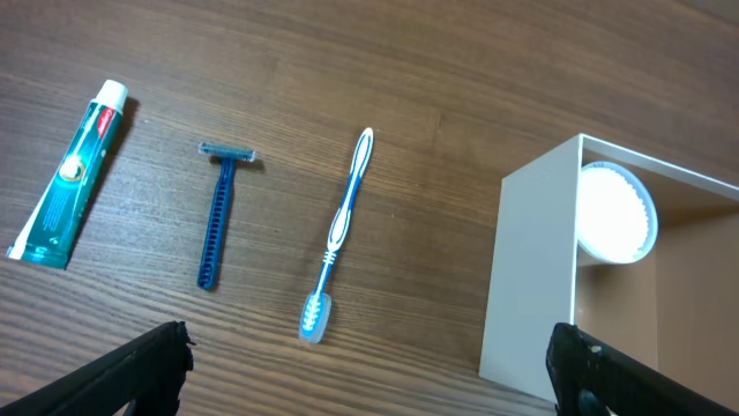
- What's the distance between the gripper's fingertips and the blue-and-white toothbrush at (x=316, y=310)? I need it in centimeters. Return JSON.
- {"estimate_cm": 18.9}
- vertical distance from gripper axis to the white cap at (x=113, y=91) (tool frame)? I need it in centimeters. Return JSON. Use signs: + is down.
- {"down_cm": -2.8}
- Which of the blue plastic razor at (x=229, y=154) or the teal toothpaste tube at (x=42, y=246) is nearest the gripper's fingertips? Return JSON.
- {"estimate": "blue plastic razor"}
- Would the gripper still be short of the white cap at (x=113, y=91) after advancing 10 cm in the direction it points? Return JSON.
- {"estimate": true}
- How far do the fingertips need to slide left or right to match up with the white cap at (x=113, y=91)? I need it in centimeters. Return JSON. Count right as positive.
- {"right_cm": -19.7}
